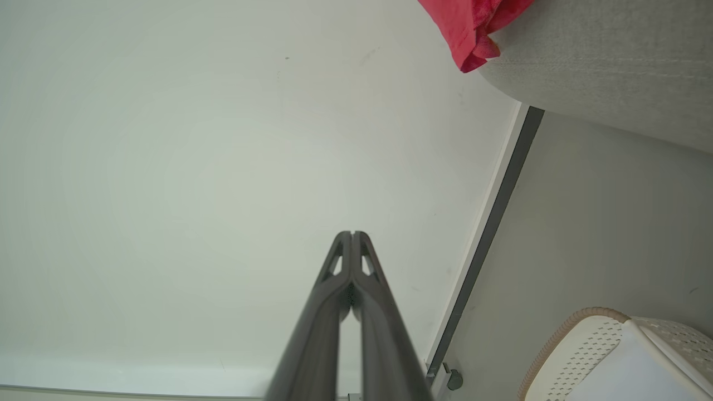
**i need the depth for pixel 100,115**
~564 mm.

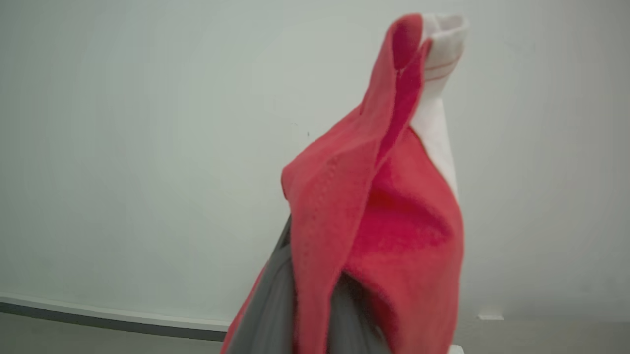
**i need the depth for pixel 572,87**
~463 mm.

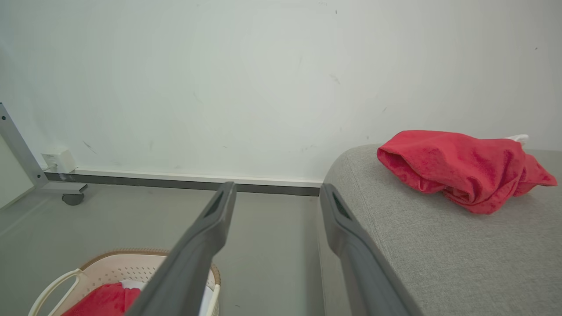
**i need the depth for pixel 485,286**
~188 mm.

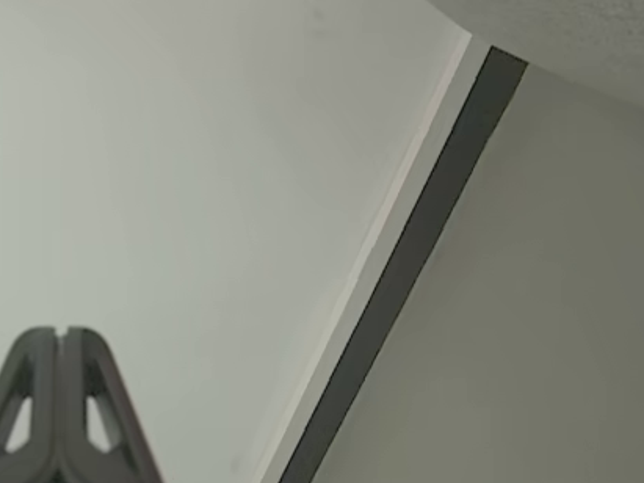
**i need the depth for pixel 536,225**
~739 mm.

